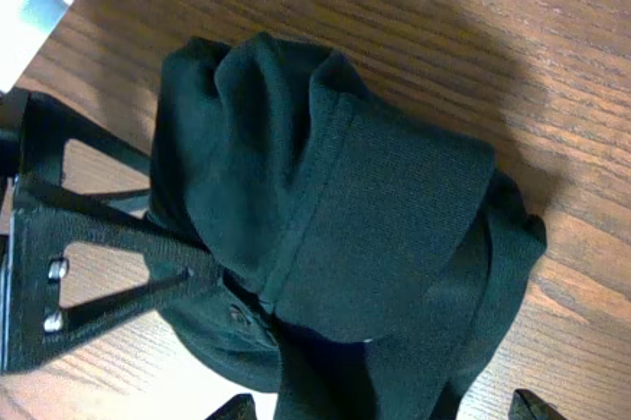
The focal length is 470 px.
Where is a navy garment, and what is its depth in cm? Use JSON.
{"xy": [353, 210], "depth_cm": 17.2}
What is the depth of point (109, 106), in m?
0.28
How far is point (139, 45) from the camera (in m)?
0.26
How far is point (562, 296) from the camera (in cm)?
25.5
